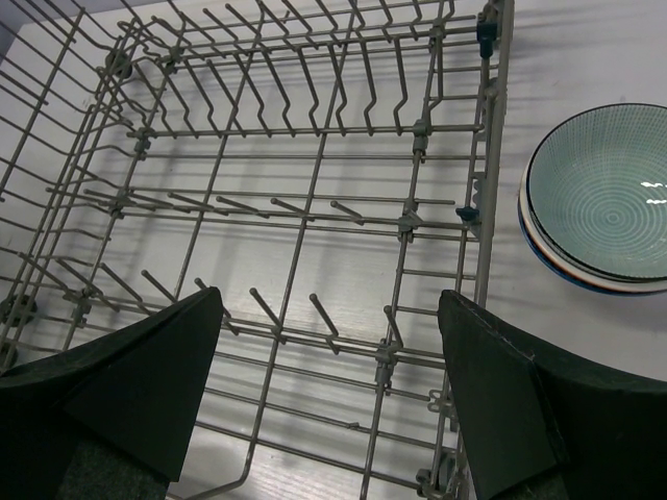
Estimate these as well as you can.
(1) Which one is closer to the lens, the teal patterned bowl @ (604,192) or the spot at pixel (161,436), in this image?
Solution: spot at pixel (161,436)
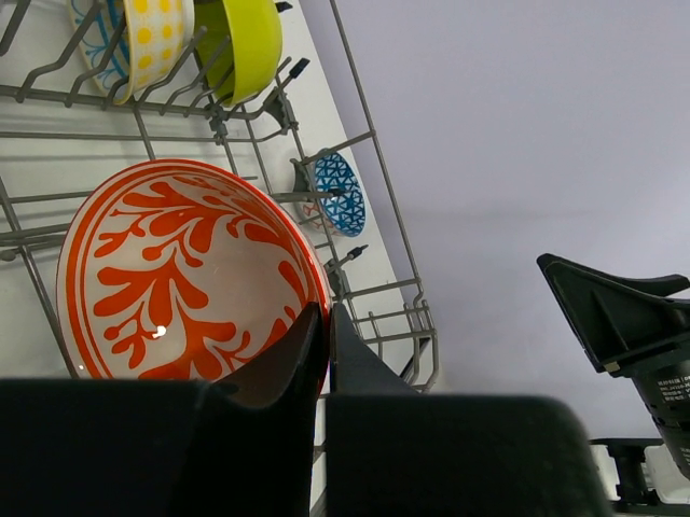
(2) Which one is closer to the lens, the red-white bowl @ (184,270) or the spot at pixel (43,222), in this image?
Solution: red-white bowl @ (184,270)
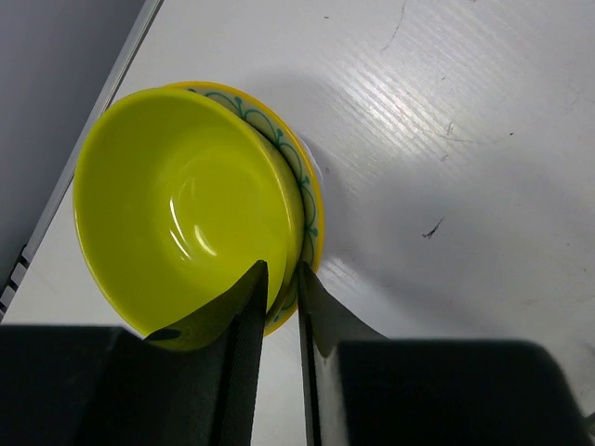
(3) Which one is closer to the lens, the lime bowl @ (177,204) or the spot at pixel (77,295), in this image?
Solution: lime bowl @ (177,204)
